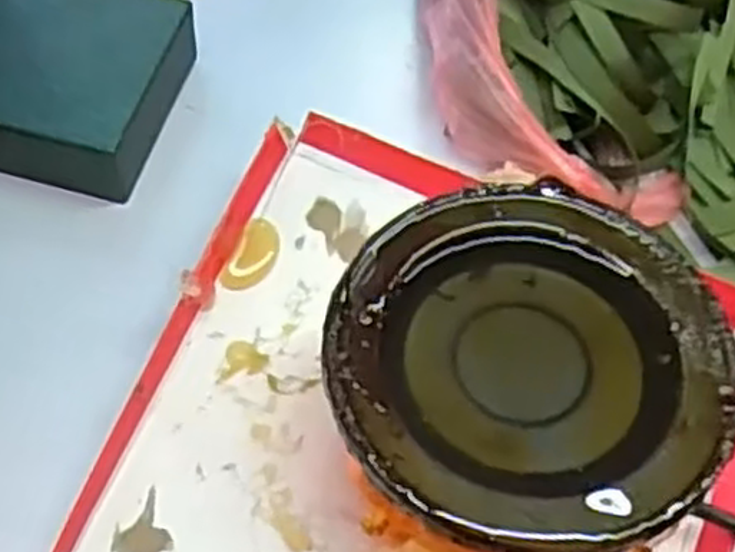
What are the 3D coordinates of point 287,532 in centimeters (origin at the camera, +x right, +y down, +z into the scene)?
(-2.8, 9.0, 33.8)

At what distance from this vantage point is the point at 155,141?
0.433 metres

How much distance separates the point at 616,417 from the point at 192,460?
144 millimetres

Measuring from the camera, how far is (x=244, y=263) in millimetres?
379

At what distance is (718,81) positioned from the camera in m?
0.446

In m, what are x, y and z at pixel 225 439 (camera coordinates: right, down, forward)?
(-0.052, 0.060, 0.351)

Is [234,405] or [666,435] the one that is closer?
[666,435]

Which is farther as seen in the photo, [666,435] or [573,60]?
[573,60]

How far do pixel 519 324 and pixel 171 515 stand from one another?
0.445 ft

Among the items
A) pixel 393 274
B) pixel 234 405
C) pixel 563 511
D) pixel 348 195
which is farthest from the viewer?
pixel 348 195

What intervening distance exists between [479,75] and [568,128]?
4.2cm

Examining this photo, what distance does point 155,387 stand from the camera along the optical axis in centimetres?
34.5

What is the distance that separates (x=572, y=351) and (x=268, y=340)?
117 millimetres

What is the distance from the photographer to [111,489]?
33.3 cm

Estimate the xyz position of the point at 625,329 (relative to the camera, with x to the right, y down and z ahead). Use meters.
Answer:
(0.075, 0.016, 0.310)

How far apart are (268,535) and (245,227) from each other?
120mm

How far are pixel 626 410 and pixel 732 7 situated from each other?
0.238 metres

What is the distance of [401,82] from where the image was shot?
1.579 ft

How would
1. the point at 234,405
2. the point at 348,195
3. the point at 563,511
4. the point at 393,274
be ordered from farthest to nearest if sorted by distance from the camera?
the point at 348,195
the point at 234,405
the point at 393,274
the point at 563,511

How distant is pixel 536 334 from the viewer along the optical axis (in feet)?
1.017

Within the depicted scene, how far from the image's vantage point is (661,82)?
1.476 ft

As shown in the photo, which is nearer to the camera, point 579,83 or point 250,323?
point 250,323

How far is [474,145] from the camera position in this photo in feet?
1.419
